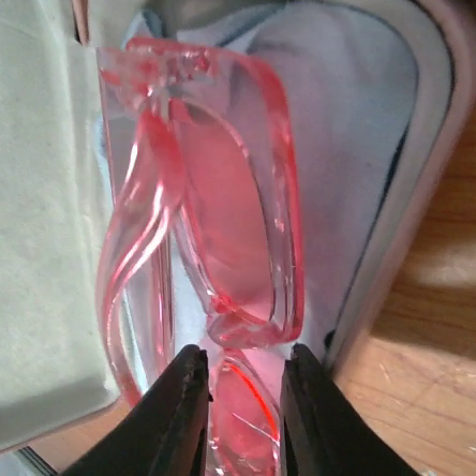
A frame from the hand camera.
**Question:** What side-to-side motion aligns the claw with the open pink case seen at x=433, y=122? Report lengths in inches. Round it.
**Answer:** right by 1 inch

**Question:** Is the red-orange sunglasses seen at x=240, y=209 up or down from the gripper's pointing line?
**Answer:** up

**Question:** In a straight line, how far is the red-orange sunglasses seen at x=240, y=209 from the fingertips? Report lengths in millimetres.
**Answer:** approximately 34 millimetres

